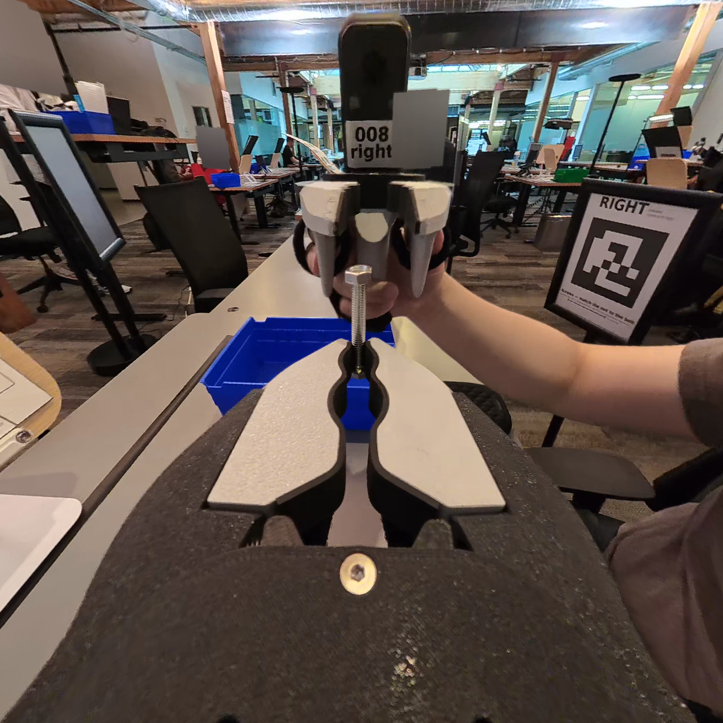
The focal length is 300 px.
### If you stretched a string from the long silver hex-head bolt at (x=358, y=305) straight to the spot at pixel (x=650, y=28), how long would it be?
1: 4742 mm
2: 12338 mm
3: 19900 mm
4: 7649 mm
4

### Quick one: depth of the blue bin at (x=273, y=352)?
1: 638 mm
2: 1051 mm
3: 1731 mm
1

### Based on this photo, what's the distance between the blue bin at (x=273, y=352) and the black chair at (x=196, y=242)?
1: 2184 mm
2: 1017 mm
2

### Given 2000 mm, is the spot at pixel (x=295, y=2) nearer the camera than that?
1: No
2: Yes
1

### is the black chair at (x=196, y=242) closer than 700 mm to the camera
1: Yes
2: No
2

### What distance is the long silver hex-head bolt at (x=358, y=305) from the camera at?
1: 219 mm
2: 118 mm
2

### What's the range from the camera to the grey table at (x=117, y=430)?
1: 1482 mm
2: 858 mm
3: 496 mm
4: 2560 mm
3

